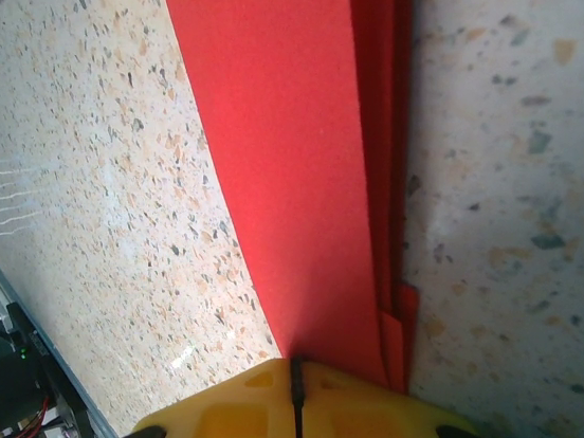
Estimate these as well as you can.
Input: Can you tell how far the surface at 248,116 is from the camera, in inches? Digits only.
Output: 3.0
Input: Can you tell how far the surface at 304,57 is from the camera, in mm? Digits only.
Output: 62
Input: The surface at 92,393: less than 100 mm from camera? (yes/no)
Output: no
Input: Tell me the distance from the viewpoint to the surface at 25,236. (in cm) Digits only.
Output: 29.6
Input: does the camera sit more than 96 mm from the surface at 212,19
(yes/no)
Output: no
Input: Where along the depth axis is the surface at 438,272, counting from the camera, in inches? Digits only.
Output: 2.4
